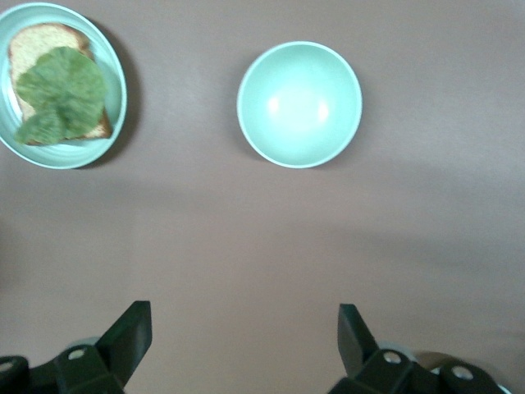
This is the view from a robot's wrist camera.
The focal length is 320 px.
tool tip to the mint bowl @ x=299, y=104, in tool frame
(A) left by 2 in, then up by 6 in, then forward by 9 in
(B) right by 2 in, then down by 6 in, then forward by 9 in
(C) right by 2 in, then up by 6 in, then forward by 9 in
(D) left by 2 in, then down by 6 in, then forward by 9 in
(C) right by 2 in, then up by 6 in, then forward by 9 in
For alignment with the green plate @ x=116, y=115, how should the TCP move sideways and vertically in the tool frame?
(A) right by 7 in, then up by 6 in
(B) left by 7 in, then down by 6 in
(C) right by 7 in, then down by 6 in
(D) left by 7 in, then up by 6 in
(D) left by 7 in, then up by 6 in
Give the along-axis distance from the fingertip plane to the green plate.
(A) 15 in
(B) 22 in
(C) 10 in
(C) 10 in
